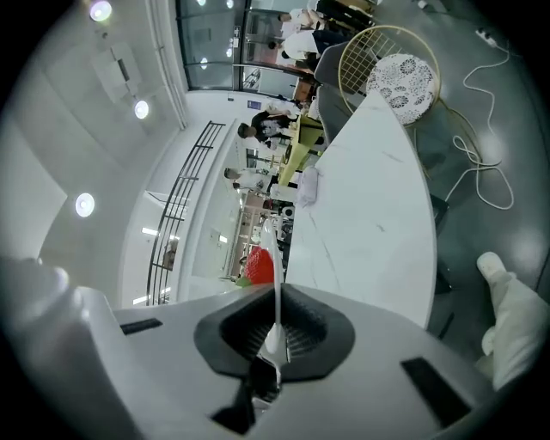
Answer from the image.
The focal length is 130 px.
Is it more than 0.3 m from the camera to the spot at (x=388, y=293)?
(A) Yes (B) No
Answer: (B) No
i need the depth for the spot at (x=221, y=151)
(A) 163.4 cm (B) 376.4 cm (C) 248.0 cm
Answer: (B) 376.4 cm
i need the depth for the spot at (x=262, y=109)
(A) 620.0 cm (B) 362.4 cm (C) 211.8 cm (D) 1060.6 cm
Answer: (B) 362.4 cm
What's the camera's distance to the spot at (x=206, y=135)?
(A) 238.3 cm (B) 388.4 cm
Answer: (B) 388.4 cm
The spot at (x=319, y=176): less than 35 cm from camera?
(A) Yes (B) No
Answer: (B) No
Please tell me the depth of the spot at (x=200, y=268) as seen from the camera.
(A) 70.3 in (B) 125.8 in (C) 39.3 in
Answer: (B) 125.8 in
